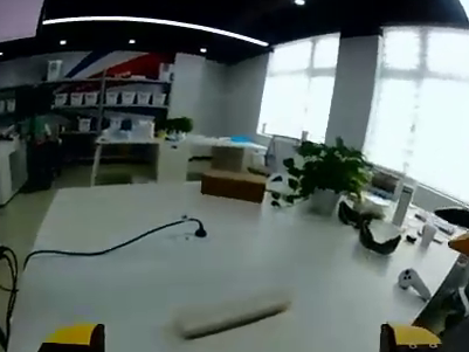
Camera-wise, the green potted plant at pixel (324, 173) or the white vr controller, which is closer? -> The white vr controller
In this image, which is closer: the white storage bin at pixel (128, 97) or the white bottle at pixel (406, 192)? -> The white bottle
